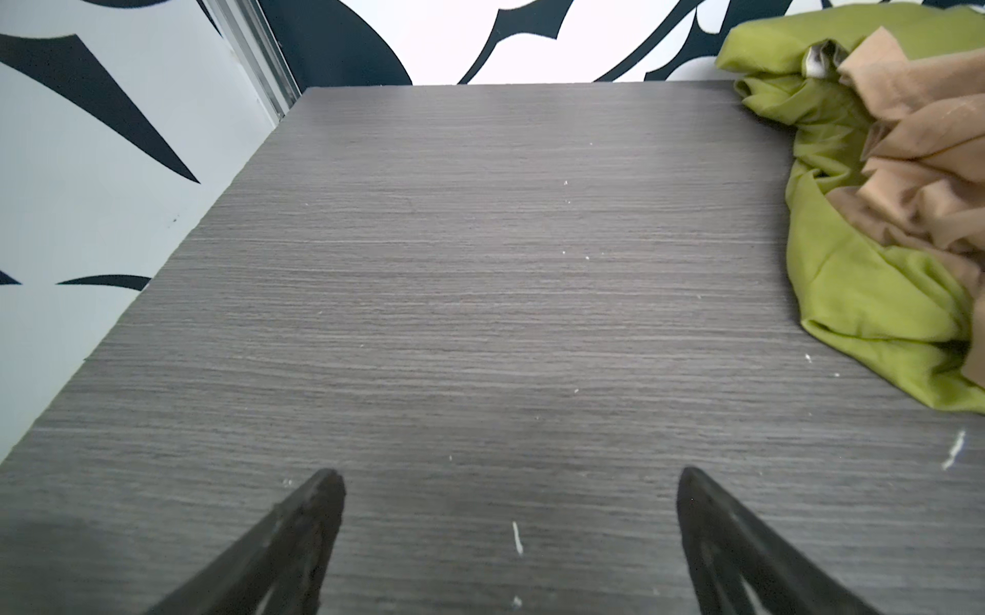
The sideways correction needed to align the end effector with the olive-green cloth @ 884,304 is 174 mm right.
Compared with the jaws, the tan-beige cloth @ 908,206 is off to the right.
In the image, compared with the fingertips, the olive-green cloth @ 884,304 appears higher.
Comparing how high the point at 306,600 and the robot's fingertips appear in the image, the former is lower.
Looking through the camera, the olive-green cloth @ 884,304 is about 154 mm away.
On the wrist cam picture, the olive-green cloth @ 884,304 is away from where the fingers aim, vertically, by 15 mm up.
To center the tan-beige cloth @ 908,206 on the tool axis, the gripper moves 201 mm right and 49 mm up.
